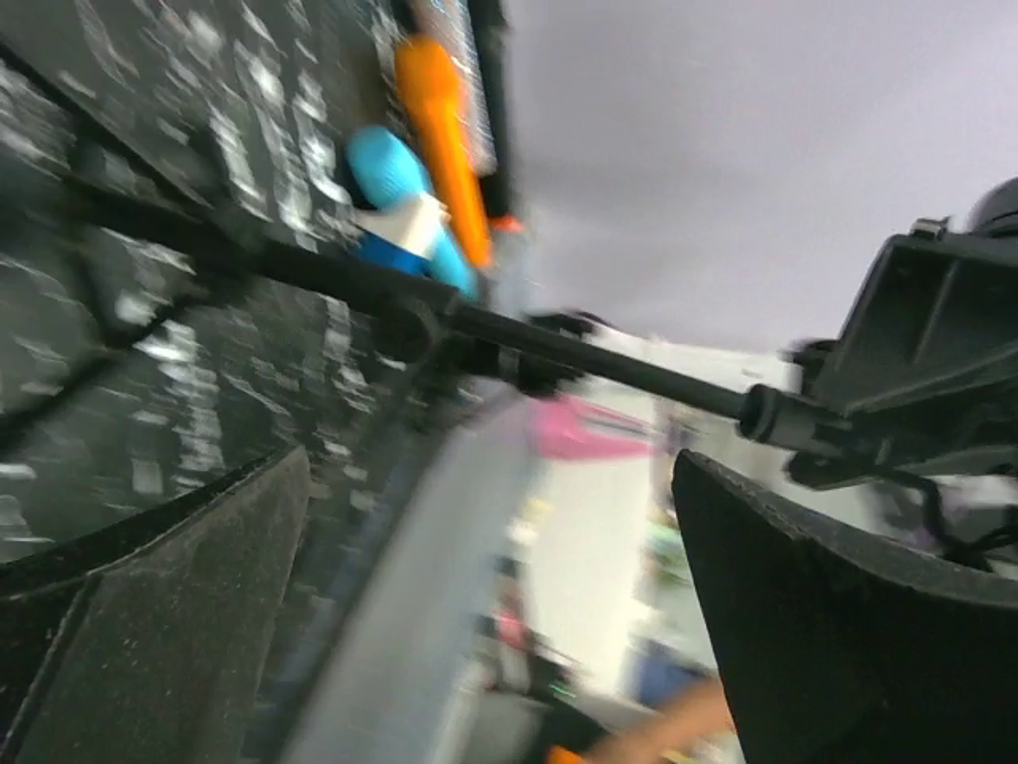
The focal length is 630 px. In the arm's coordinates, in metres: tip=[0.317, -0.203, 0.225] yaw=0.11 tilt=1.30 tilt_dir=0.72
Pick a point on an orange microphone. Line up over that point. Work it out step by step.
Orange microphone: pixel (430, 86)
Going straight down, the gripper lands: left of the picture
Offset right in the picture ≈ 0.345 m
Offset up in the picture ≈ 0.145 m
Picture right, in the arm's axes = (cos(yaw), sin(yaw)) = (cos(0.11), sin(0.11)) = (0.994, 0.110)
Picture up, in the arm's axes = (-sin(yaw), cos(yaw)) = (-0.110, 0.994)
Move = offset right × picture right + offset up × picture up = 0.345 × (0.994, 0.110) + 0.145 × (-0.110, 0.994) = (0.327, 0.182) m
New position = tip + move = (0.317, -0.203) + (0.327, 0.182) = (0.644, -0.021) m
Length of the move = √(0.327² + 0.182²) = 0.374 m
Lined up to begin with (within 0.02 m)? 0.374 ≥ 0.02, so no
